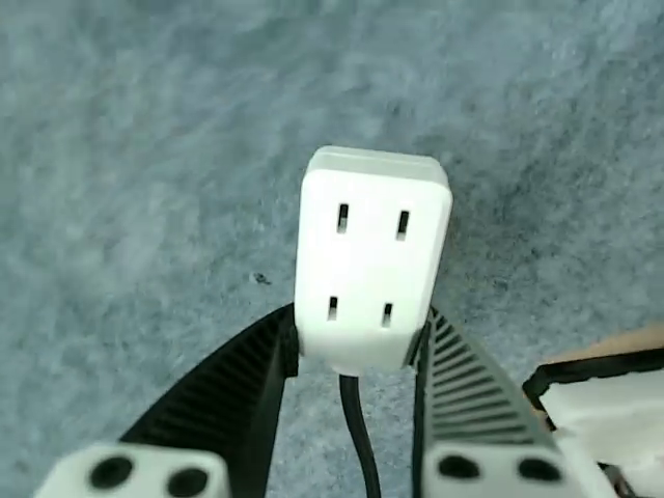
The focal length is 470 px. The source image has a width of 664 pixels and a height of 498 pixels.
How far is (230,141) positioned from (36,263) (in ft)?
0.233

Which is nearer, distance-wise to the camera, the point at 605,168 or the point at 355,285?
the point at 355,285

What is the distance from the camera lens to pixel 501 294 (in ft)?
0.551

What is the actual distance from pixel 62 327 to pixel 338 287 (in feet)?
0.332

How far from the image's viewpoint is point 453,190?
0.142 metres

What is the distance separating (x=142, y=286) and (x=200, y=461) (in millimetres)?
87

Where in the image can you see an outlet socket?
[372,260]

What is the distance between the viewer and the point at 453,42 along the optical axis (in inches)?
4.68

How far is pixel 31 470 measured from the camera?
19.7cm

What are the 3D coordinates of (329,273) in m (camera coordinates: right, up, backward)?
(0.001, -0.007, -0.111)

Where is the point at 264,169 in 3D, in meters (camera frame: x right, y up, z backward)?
(-0.017, 0.021, -0.132)

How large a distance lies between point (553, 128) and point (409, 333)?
7.3 centimetres

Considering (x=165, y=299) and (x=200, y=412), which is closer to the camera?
(x=200, y=412)

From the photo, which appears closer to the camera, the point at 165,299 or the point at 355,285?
the point at 355,285

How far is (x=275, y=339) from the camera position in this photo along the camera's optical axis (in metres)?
0.115

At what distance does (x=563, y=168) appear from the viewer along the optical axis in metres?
0.143

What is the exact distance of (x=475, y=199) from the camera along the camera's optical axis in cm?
14.5

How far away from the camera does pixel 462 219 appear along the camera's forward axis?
0.486 feet
